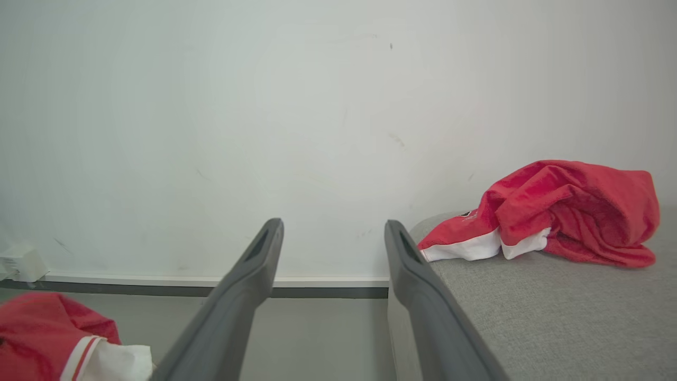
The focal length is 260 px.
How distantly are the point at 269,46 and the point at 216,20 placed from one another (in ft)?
0.322

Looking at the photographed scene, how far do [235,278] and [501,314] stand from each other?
0.270 m

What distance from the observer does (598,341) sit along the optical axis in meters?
0.199

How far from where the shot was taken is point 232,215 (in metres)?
0.605

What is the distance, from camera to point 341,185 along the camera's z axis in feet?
1.838

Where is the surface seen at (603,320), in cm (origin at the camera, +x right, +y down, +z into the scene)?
(23.5, 9.8, 21.2)

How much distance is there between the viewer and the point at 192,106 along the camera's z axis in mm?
497

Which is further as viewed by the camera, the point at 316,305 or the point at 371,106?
the point at 316,305

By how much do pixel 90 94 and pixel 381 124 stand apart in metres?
0.582

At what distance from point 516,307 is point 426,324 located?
0.811ft

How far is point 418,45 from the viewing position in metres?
0.434

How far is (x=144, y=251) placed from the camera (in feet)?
2.179

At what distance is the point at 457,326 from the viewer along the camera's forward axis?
62mm

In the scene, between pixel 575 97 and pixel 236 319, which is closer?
pixel 236 319

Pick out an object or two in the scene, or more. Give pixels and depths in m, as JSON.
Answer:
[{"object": "grey seat", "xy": [555, 318], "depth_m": 0.227}]

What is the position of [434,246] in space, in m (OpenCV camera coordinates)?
(0.128, 0.047, 0.338)

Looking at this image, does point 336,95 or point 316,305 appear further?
point 316,305

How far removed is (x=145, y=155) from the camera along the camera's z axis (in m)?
0.546
